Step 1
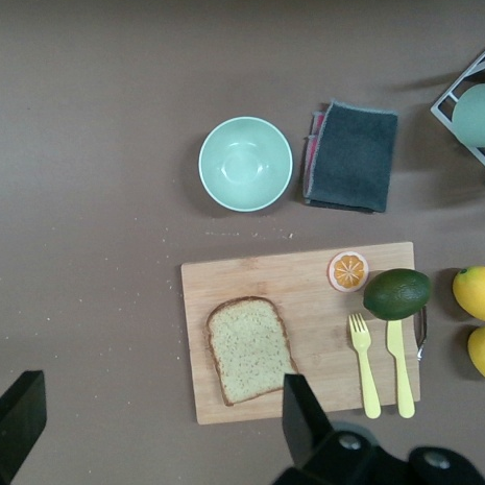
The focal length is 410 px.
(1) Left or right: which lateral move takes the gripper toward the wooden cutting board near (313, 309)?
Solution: right
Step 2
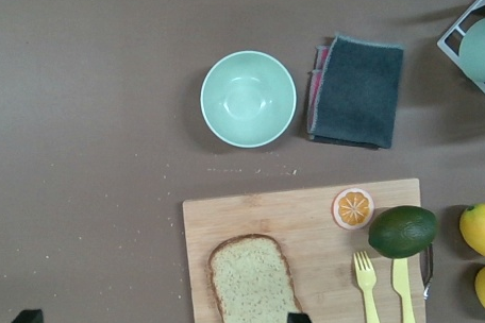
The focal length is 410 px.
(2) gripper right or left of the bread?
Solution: left
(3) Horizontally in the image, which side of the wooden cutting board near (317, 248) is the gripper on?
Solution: left
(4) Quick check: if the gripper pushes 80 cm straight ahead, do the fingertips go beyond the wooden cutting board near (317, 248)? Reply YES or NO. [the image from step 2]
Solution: YES
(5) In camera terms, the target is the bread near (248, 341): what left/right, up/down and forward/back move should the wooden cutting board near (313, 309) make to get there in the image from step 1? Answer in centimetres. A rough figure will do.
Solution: left: 9, down: 4, forward: 0
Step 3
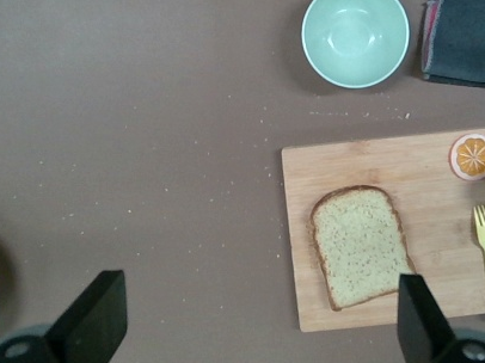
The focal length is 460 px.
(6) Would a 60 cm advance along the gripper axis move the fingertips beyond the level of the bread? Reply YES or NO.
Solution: YES
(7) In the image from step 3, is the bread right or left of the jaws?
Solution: right
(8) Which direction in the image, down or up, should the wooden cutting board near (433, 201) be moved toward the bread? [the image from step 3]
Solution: down
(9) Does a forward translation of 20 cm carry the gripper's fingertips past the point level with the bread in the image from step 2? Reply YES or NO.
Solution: NO
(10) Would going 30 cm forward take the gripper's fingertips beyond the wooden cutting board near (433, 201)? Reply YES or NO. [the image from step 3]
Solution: NO
